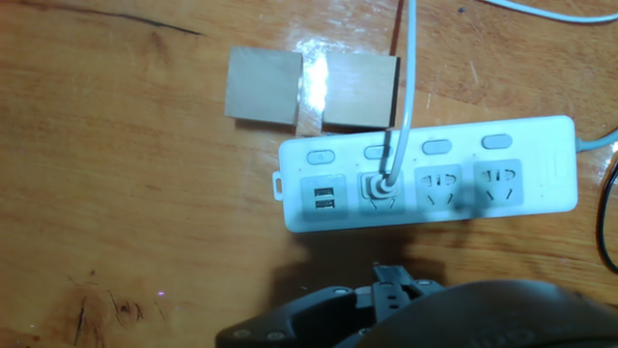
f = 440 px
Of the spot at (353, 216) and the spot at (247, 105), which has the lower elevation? The spot at (353, 216).
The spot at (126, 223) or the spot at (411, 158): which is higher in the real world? The spot at (411, 158).
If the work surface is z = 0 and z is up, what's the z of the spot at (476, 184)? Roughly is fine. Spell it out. Three centimetres.
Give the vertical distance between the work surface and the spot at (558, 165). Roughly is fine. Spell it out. Three centimetres.
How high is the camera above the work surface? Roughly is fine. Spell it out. Thirty-five centimetres.
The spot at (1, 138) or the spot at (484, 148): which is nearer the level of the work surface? The spot at (1, 138).
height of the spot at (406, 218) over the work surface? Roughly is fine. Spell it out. Three centimetres.
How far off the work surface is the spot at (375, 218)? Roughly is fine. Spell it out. Three centimetres.
